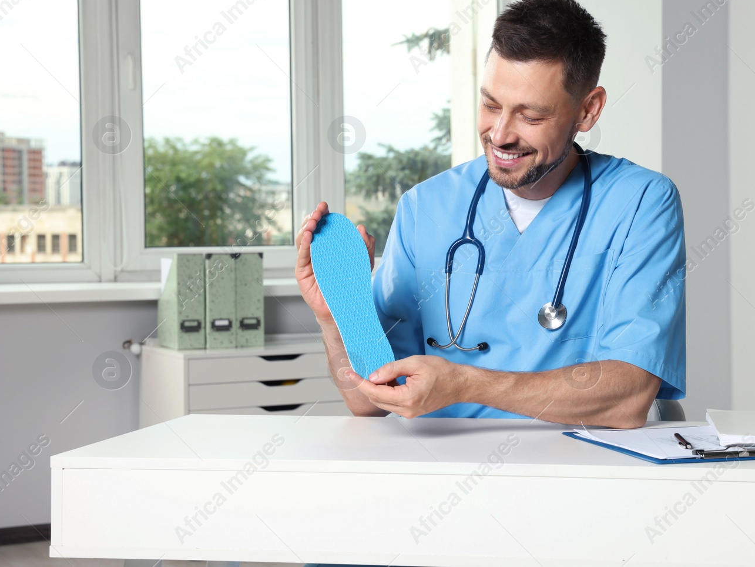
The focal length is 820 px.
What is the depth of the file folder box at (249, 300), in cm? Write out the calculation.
Opposite edges: (248, 253), (249, 346)
True size ≈ 30.7 cm
Size in pixels = √((249 − 248)² + (346 − 253)²) = 93 px
Distance = focal length × true size ÷ size in pixels = 820 × 30.7 ÷ 93 = 270.7 cm
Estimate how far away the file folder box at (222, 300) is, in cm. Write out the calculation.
Opposite edges: (220, 253), (221, 348)
True size ≈ 30.6 cm
Size in pixels = √((221 − 220)² + (348 − 253)²) = 95 px
Distance = focal length × true size ÷ size in pixels = 820 × 30.6 ÷ 95 = 264.1 cm
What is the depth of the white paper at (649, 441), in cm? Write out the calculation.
Opposite edges: (580, 435), (715, 430)
True size ≈ 17.9 cm
Size in pixels = √((715 − 580)² + (435 − 430)²) = 135 px
Distance = focal length × true size ÷ size in pixels = 820 × 17.9 ÷ 135 = 108.7 cm
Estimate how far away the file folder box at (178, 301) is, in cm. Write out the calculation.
Opposite edges: (181, 253), (181, 349)
True size ≈ 30.7 cm
Size in pixels = 349 − 253 = 96 px
Distance = focal length × true size ÷ size in pixels = 820 × 30.7 ÷ 96 = 262.2 cm
